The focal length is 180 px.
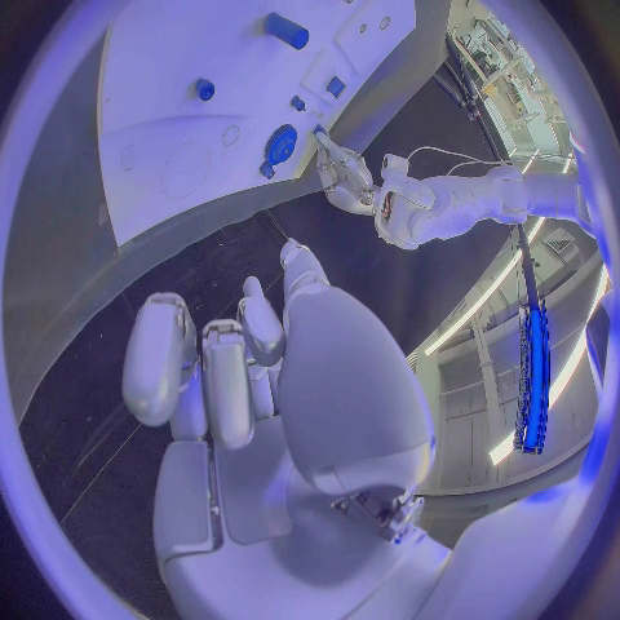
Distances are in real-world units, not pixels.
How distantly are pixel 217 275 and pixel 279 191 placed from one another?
467 millimetres

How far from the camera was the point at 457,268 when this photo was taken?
0.83 m

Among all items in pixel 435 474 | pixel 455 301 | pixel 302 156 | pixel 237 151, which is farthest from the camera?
pixel 435 474

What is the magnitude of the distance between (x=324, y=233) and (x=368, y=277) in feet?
1.09

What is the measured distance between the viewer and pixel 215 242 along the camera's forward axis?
0.71 m

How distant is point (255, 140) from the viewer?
0.620ft

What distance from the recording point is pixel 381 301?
3.339ft

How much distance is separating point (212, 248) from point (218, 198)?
553 mm

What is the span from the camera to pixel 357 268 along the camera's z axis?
3.240 feet

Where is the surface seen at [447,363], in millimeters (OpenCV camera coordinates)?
(2232, 673, 2122)

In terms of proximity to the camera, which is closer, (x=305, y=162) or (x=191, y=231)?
(x=191, y=231)

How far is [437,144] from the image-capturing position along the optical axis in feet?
1.55

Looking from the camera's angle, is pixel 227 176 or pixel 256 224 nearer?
pixel 227 176

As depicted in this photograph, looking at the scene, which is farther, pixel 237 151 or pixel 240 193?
pixel 240 193

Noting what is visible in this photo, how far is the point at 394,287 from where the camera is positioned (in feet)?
3.19

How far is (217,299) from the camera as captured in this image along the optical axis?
68.8 cm

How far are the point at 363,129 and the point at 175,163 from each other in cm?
52.3

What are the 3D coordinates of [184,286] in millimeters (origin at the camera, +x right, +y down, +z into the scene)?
(-492, -78, 612)

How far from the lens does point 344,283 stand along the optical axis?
3.349ft

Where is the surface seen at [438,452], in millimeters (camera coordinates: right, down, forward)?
(1755, 1500, 1574)

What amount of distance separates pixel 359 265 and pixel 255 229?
60.9 cm

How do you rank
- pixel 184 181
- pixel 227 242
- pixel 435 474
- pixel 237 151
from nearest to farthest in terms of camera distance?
pixel 184 181 < pixel 237 151 < pixel 227 242 < pixel 435 474

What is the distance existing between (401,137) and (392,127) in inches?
1.98
